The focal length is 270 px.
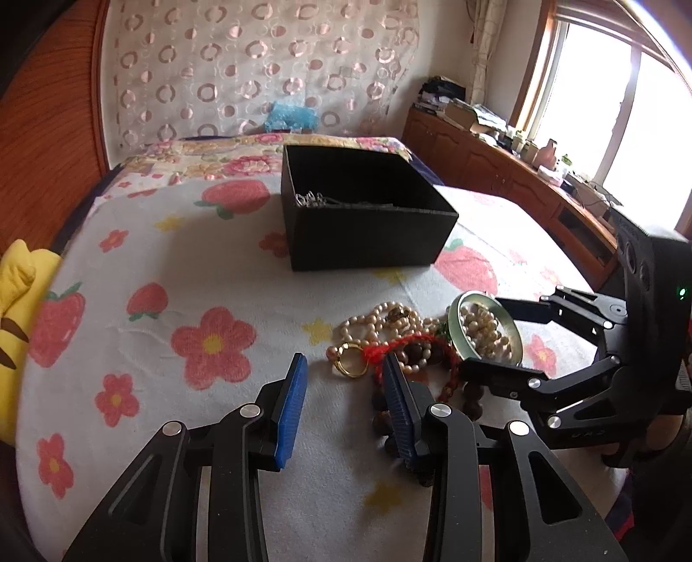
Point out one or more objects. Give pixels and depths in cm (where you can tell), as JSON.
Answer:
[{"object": "black open box", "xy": [359, 208], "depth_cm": 16.4}, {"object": "patterned curtain", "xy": [242, 69]}, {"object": "gold ring", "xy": [349, 362]}, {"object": "yellow plush toy", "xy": [15, 298]}, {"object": "red cord", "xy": [389, 348]}, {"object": "silver chain", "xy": [309, 200]}]

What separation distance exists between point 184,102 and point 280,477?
2.146 metres

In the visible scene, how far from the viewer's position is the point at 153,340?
136 mm

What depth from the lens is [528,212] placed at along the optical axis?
1.126m

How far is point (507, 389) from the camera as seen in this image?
121 mm

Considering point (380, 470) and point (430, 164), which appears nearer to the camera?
point (380, 470)

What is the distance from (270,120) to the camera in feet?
5.259

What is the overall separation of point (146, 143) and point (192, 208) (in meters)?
2.014

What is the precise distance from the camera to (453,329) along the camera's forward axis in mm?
158

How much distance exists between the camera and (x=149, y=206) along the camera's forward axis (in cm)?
22.3

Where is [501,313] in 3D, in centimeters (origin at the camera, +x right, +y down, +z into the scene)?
(12.2, 1.5, 18.3)

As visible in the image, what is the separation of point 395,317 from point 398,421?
97 millimetres

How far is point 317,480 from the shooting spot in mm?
107

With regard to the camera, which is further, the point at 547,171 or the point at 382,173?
the point at 547,171

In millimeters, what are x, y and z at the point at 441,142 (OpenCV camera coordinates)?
(699, -1107, 1626)

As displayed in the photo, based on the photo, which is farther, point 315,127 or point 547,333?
point 315,127

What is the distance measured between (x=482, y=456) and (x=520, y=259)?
0.297 m

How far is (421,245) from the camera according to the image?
0.207m
